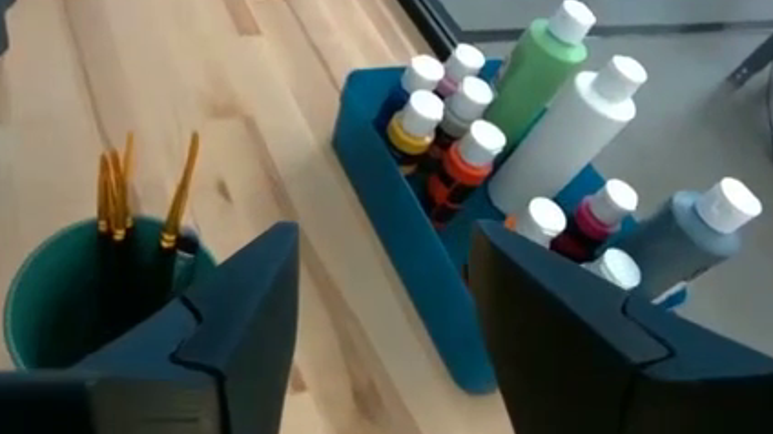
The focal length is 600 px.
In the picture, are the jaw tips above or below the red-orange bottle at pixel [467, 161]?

below

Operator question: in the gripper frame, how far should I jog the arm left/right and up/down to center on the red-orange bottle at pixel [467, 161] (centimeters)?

7.8cm to the right / 9.9cm down

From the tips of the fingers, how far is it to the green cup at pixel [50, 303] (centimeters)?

21.0cm

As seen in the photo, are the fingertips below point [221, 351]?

no

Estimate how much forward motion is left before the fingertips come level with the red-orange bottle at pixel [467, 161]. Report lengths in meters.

0.297m

